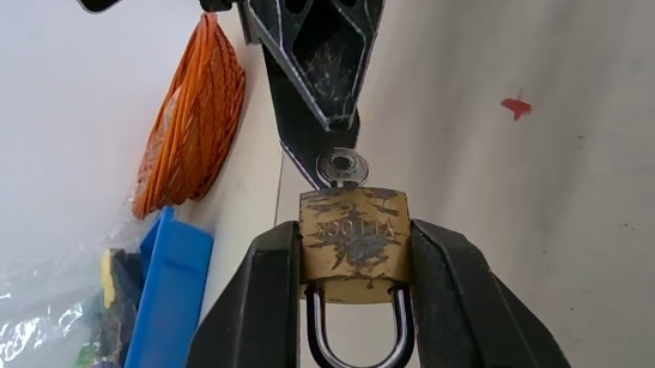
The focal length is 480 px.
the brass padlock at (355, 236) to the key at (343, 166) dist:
2 centimetres
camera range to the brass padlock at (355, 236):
9 centimetres
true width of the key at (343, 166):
1 centimetre
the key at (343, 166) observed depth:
10 centimetres
